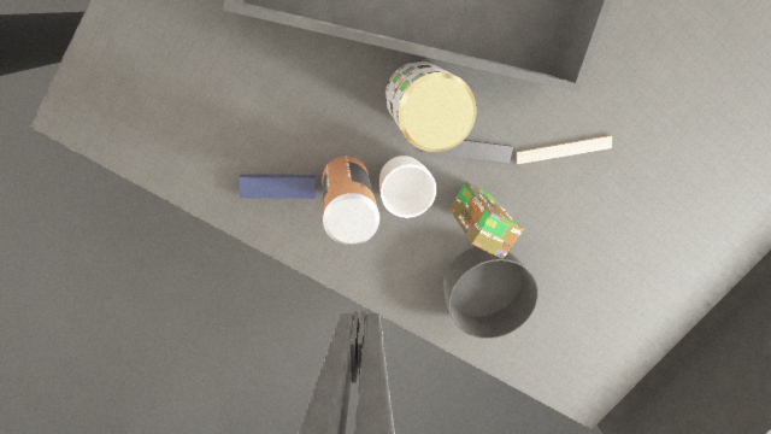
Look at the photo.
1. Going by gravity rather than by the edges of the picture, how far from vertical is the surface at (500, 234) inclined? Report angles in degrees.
90
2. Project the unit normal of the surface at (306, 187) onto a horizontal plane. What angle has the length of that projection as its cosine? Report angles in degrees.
90
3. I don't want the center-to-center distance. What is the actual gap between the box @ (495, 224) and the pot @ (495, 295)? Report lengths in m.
0.029
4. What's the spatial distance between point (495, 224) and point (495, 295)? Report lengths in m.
0.182
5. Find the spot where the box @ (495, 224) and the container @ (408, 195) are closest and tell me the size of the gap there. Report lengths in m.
0.040
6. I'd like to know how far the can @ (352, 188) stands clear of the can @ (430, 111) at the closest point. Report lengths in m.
0.062
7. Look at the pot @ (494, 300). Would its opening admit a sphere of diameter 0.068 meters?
yes
